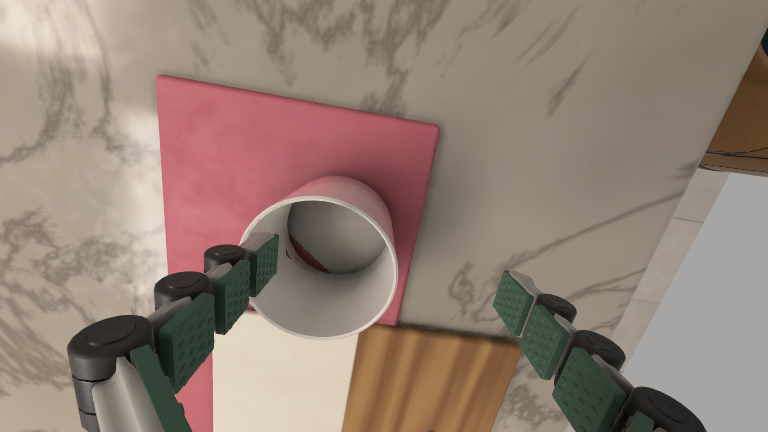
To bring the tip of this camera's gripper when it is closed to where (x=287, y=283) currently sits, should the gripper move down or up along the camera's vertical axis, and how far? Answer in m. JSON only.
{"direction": "down", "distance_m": 0.030}

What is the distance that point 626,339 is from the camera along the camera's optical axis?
1512mm

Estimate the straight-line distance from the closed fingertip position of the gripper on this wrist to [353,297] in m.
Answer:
0.114

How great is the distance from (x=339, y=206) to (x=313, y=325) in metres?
0.108

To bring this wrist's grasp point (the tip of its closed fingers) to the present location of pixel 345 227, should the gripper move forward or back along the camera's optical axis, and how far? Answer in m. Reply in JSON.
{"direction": "forward", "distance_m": 0.129}

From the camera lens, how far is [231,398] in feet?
1.090

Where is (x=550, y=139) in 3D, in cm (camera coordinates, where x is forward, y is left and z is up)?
(25.7, -15.3, 7.0)

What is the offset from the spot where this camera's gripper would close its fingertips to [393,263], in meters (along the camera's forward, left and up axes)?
(0.042, -0.003, -0.003)

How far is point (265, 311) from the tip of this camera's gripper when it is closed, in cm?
11.3

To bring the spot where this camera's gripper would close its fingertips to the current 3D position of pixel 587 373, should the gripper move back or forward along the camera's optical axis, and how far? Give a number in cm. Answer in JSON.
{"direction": "back", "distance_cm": 5.9}

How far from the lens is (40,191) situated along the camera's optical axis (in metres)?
0.271

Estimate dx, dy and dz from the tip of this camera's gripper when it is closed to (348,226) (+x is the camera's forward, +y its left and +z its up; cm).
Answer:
(12.9, 3.8, 1.8)

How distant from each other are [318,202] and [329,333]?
11.9cm

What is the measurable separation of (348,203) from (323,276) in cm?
13.3

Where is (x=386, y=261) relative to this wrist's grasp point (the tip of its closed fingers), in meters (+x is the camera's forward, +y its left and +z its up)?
(0.103, 0.001, -0.012)

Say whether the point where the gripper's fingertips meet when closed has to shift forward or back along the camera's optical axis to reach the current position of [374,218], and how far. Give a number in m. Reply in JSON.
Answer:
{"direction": "forward", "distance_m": 0.037}

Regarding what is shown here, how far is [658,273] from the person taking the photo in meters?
1.394

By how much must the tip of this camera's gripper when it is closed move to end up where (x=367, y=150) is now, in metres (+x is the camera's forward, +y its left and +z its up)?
(0.107, 0.018, 0.088)

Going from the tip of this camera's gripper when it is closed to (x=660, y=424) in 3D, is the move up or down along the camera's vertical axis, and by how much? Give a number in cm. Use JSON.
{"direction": "down", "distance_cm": 2.4}

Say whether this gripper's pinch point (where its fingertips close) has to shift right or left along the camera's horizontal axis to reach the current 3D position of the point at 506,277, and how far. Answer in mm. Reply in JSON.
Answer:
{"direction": "right", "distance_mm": 59}
